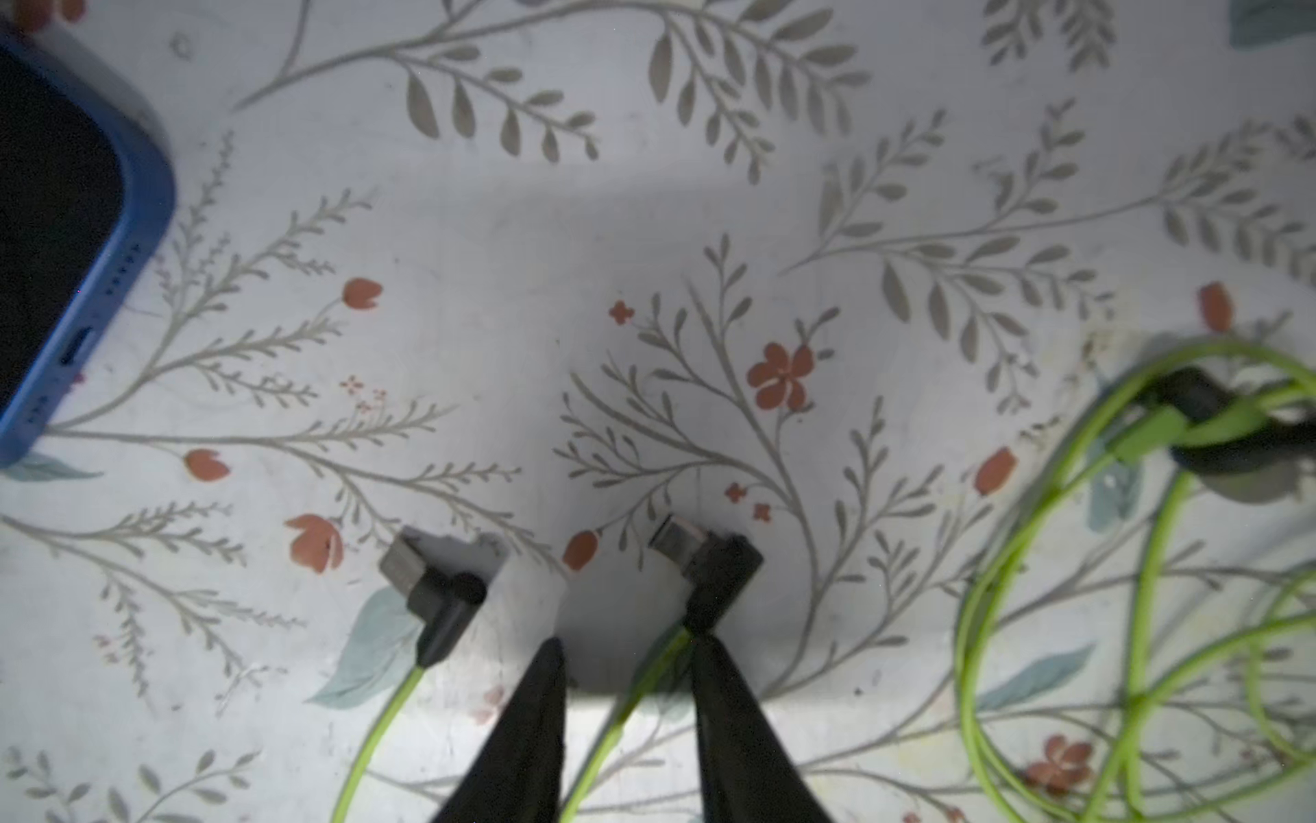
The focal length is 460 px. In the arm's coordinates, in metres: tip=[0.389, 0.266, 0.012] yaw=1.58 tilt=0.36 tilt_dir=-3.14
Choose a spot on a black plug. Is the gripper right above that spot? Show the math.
Black plug: pixel (445, 598)
Where the gripper would land: (640, 664)
Gap right in the image ~ -0.038 m
Gap up in the image ~ 0.017 m
Image right, in the arm's axes = (cos(yaw), sin(yaw)) = (cos(1.58), sin(1.58)) = (-0.009, 1.000)
Image up, in the arm's axes = (-sin(yaw), cos(yaw)) = (-1.000, -0.009)
Move = gap right * image right + gap up * image up = -0.038 * (-0.009, 1.000) + 0.017 * (-1.000, -0.009) = (-0.017, -0.038) m
Goal = tip + move = (0.389, 0.266) + (-0.017, -0.038) = (0.372, 0.228) m
Length of the move = sqrt((-0.017)**2 + (-0.038)**2) = 0.042 m
Lined up (within 0.02 m)? 0.042 >= 0.02, so no
